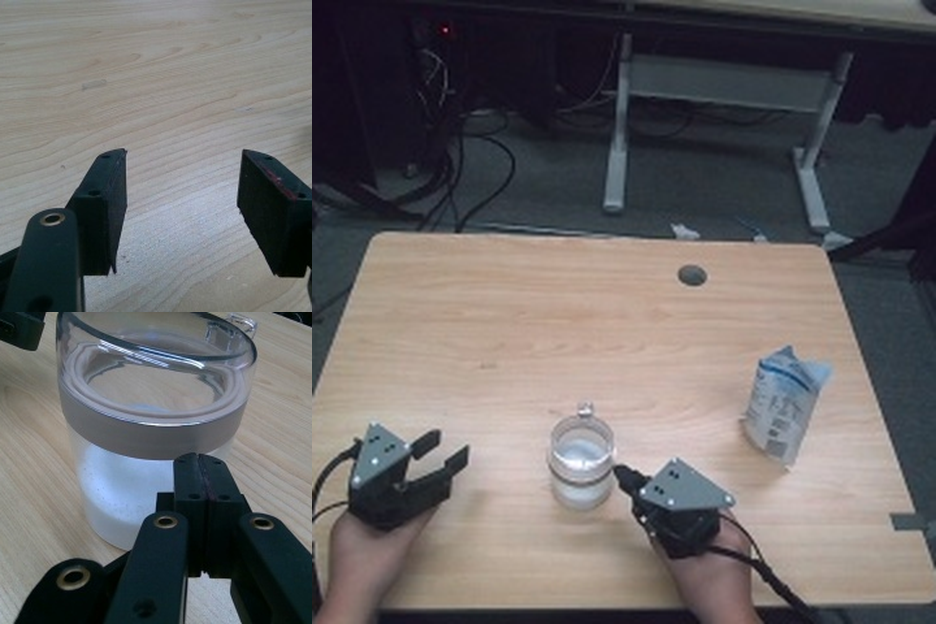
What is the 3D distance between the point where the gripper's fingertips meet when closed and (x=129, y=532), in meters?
0.050

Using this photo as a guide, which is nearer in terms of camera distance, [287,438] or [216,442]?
[216,442]

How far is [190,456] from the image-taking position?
0.108 meters

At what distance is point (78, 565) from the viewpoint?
0.062 m

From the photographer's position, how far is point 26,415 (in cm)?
23.7

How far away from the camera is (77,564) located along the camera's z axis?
6.2 centimetres

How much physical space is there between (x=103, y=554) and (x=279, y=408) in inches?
8.59

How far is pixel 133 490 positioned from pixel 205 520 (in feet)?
0.173

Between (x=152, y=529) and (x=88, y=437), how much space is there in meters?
0.059

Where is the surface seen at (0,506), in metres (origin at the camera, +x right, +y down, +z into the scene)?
(-0.093, 0.023, 0.175)

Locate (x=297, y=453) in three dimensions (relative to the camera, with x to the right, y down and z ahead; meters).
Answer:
(0.118, -0.012, 0.228)

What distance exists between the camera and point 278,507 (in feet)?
0.614

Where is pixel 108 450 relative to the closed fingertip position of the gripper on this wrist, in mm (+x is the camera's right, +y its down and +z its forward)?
(-35, -14, 3)

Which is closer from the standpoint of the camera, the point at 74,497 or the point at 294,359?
the point at 74,497

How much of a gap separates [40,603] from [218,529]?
4.7 centimetres

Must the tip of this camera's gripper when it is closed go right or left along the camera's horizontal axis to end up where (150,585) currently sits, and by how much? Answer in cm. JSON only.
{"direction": "left", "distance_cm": 1.7}

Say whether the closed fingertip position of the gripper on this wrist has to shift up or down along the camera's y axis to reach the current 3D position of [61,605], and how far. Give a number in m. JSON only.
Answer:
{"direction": "down", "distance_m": 0.018}

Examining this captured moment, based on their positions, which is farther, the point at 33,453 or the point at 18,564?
the point at 33,453

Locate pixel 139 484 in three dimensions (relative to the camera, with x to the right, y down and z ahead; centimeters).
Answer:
(-0.7, 0.7, 12.4)

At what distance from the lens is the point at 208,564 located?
0.265ft

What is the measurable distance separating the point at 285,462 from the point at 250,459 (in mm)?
29

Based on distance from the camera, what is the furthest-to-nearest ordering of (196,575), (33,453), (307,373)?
(307,373) → (33,453) → (196,575)

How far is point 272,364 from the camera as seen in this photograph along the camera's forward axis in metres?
0.340

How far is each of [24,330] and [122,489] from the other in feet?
0.515

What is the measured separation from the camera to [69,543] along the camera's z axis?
160 mm

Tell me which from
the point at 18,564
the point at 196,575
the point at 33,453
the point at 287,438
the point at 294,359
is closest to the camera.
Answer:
the point at 196,575

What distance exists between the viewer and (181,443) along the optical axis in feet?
0.354
